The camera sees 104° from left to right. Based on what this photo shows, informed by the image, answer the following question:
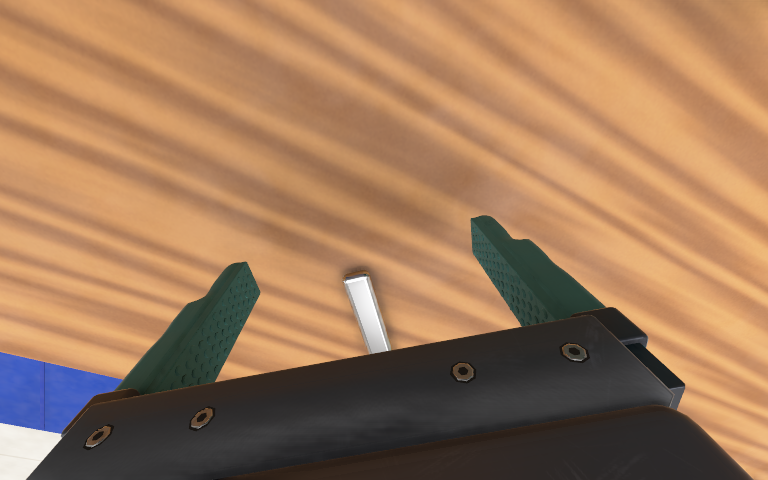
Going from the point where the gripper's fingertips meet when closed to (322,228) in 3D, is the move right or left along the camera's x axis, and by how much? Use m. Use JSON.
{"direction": "left", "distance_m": 0.025}

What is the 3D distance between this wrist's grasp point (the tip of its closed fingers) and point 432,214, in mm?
52

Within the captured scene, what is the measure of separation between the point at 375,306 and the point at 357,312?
1.2 cm

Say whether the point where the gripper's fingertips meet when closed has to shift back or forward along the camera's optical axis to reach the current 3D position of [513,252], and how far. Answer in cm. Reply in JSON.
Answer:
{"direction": "back", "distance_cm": 4.1}

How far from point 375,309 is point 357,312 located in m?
0.01

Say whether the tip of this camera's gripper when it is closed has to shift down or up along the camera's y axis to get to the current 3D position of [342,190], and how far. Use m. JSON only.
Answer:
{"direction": "up", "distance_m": 0.036}

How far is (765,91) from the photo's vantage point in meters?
0.16

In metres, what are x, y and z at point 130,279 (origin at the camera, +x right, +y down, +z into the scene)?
(-0.154, 0.024, 0.184)

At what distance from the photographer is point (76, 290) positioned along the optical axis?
0.18m

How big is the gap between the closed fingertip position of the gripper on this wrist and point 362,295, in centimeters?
4.5

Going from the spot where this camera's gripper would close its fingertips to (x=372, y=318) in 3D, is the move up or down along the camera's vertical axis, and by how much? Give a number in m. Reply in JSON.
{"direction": "down", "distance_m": 0.043}

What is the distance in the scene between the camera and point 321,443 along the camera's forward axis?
49mm

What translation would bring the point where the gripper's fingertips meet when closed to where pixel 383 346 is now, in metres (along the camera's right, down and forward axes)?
(0.011, 0.065, 0.057)

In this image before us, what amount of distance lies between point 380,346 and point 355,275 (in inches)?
2.33

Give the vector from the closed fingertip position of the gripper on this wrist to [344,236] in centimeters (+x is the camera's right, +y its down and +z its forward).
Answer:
(-1.2, -1.0, 2.7)

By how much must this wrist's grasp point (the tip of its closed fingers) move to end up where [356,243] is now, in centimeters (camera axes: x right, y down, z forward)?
(-0.5, -0.6, 3.0)

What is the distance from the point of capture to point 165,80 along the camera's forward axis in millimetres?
139

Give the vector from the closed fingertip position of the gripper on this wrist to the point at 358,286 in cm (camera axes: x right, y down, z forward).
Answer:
(-0.4, 2.0, 3.4)

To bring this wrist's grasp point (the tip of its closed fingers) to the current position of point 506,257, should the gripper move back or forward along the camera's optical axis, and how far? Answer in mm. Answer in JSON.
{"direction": "back", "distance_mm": 42}

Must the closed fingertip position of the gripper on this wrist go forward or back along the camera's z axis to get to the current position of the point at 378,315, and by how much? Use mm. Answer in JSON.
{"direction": "forward", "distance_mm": 45}
